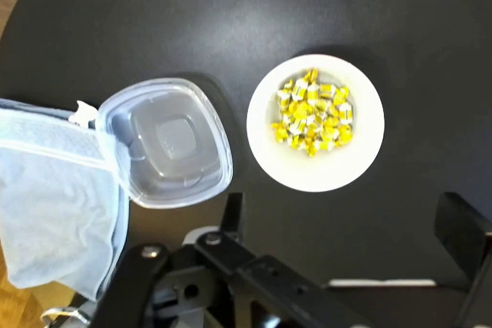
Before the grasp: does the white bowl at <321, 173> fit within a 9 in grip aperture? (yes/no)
Yes.

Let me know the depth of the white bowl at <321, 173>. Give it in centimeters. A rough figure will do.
It's about 46 cm away.

